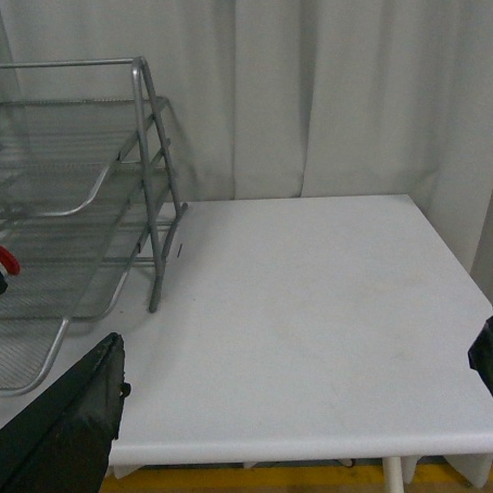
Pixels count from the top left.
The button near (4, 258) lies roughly 0.368 m from the fingertips.
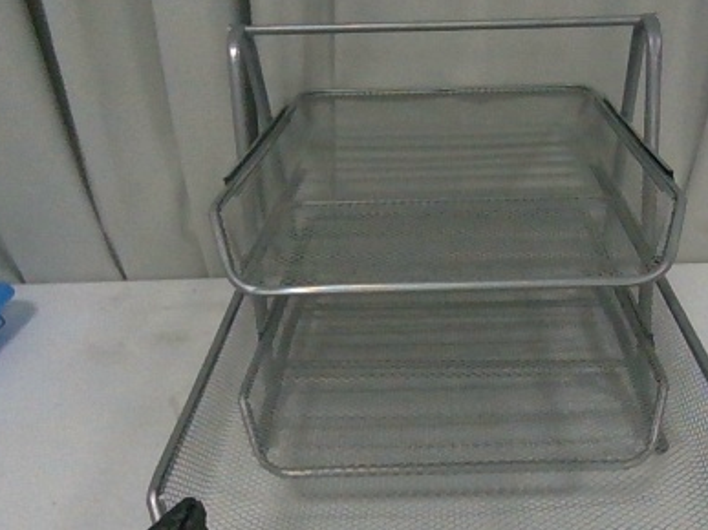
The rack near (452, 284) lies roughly 0.277 m from the fingertips.
